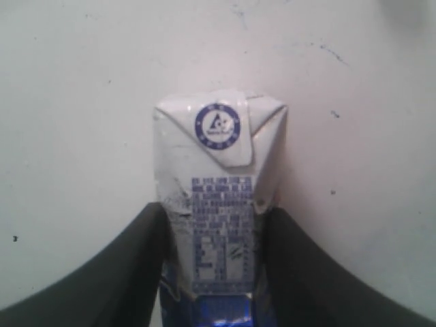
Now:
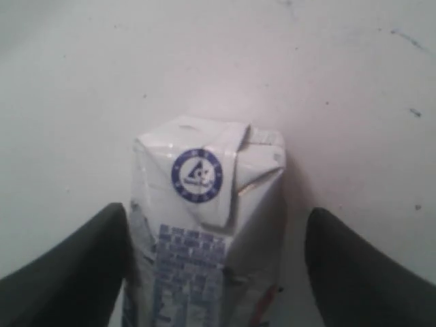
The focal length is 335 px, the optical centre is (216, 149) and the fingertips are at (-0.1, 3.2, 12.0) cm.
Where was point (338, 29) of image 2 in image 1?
[280, 40]
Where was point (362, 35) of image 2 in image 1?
[298, 47]
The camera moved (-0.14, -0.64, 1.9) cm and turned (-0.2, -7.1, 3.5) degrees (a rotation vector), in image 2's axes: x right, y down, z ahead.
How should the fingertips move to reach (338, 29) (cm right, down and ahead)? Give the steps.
In image 1: (280, 40)
Lens distortion: small
With the camera's turn undone = (280, 40) rotated by (0.2, 7.1, -3.5) degrees = (317, 30)
Disparity in x = 317 - 338 = -21 px
Pixels from centre = 317 - 216 = 101 px
Depth = (focal length * move right - pixels from centre * move ahead) / disparity = (335 * (-0.14) - 101 * 1.9) / (-21) = (-46.9 - 191.9) / (-21) = -238.8 / (-21) = 11.4 cm
Right of the camera = (x - centre x) * depth / focal length = (338 - 216) * 11.4 / 335 = 4.2 cm
Down from the camera = (y - centre y) * depth / focal length = (29 - 149) * 11.4 / 335 = -4.1 cm
Offset = (right, down, depth) - fingertips = (4.2, -4.1, 11.4) - (-0.1, 3.2, 12.0) = (4.3, -7.3, -0.6) cm
Would closing now pinch that exact spot? no
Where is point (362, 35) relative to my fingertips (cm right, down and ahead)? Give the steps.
In image 1: (298, 47)
Lens distortion: small
With the camera's turn undone = (298, 47) rotated by (0.2, 7.1, -3.5) degrees = (337, 35)
Disparity in x = 337 - 362 = -25 px
Pixels from centre = 337 - 216 = 121 px
Depth = (focal length * move right - pixels from centre * move ahead) / disparity = (335 * (-0.14) - 121 * 1.9) / (-25) = (-46.9 - 229.9) / (-25) = -276.8 / (-25) = 11.1 cm
Right of the camera = (x - centre x) * depth / focal length = (362 - 216) * 11.1 / 335 = 4.8 cm
Down from the camera = (y - centre y) * depth / focal length = (35 - 149) * 11.1 / 335 = -3.8 cm
Offset = (right, down, depth) - fingertips = (4.8, -3.8, 11.1) - (-0.1, 3.2, 12.0) = (4.9, -7.0, -0.9) cm
Would closing now pinch that exact spot? no
